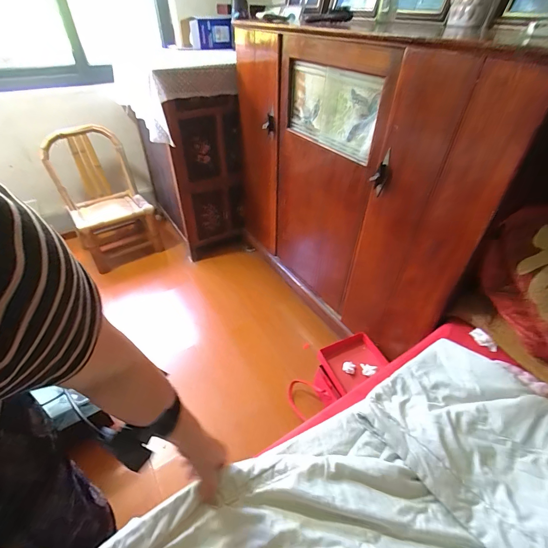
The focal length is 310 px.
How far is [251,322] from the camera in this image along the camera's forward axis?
1611mm

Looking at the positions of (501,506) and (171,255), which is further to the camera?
(171,255)

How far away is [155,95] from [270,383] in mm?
1282

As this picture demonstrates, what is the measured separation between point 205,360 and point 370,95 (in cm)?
121.2

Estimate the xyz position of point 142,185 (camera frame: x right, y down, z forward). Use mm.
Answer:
(-896, -604, 2112)

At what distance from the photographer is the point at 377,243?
108.0cm

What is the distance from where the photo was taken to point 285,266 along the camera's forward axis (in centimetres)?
163.6

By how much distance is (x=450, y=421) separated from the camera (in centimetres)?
62.4

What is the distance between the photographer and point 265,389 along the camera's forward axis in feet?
4.32

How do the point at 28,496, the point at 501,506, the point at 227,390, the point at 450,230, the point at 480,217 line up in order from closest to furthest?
1. the point at 28,496
2. the point at 501,506
3. the point at 480,217
4. the point at 450,230
5. the point at 227,390

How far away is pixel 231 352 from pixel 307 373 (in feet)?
1.23

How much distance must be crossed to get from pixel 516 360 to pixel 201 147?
148.4cm

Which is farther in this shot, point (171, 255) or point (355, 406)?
point (171, 255)

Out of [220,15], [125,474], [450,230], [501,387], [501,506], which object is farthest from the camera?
[220,15]

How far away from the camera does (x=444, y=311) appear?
0.96m

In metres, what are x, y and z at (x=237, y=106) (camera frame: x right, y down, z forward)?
(-0.163, -0.753, 1.400)

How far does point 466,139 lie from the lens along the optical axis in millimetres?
747

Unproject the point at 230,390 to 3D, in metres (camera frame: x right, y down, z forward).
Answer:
(-0.185, 0.496, 1.318)

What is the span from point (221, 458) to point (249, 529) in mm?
111

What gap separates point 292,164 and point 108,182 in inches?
47.10

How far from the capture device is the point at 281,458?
58.2 centimetres

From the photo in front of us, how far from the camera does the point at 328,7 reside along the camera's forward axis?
101.4cm

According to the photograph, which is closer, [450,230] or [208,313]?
[450,230]
